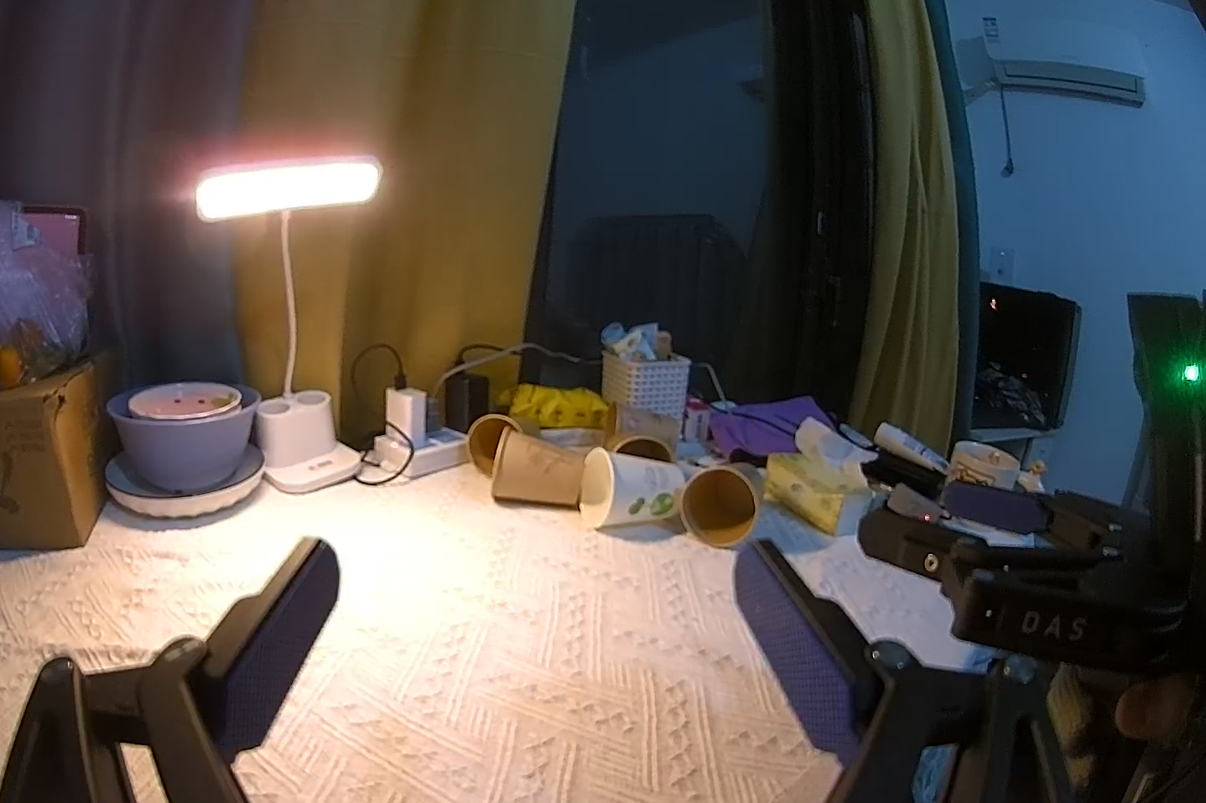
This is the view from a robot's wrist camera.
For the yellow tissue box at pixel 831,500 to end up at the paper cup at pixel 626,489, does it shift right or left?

left

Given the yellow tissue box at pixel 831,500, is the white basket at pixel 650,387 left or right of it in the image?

left

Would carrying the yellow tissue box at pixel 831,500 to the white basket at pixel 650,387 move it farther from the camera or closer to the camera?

farther

